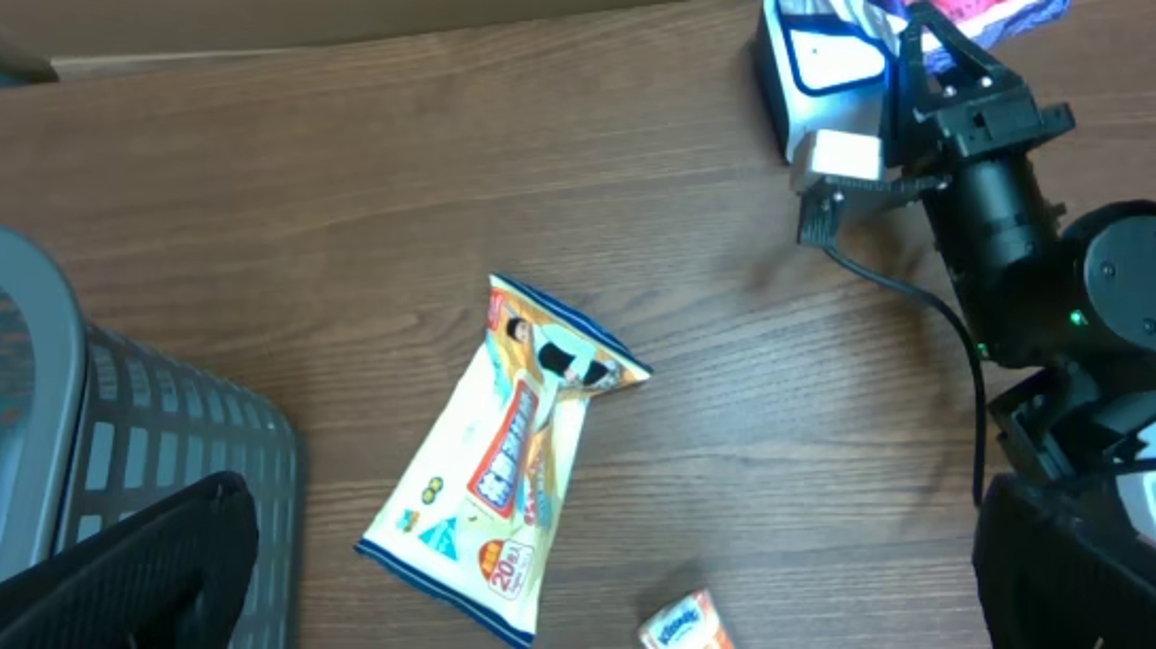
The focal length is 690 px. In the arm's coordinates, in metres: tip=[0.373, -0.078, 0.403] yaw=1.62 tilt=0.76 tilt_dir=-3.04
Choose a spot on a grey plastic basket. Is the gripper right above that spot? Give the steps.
Grey plastic basket: pixel (75, 427)
Where the gripper would land: (630, 491)
Offset right in the picture ≈ -0.199 m
Offset up in the picture ≈ 0.022 m
Picture right, in the arm's axes = (cos(yaw), sin(yaw)) = (cos(1.62), sin(1.62)) = (-0.049, 0.999)
Picture up, in the arm's axes = (-sin(yaw), cos(yaw)) = (-0.999, -0.049)
Move = offset right × picture right + offset up × picture up = -0.199 × (-0.049, 0.999) + 0.022 × (-0.999, -0.049) = (-0.012, -0.200) m
Target = tip + move = (0.373, -0.078) + (-0.012, -0.200) = (0.361, -0.278) m
Length of the move = √((-0.012)² + (-0.200)²) = 0.200 m
Lined up (within 0.02 m)? 0.200 ≥ 0.02, so no
